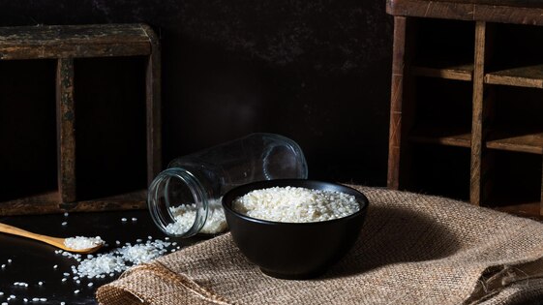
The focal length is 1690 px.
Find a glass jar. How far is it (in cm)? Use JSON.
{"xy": [217, 176], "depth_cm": 154.4}
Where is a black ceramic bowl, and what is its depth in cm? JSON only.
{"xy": [294, 237], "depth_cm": 137.8}
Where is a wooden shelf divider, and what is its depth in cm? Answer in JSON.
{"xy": [66, 132], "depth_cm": 158.2}
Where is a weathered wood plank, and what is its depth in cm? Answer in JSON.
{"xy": [477, 114], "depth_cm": 152.5}
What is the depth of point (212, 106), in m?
1.70
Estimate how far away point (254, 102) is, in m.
1.71
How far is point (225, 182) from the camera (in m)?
1.55
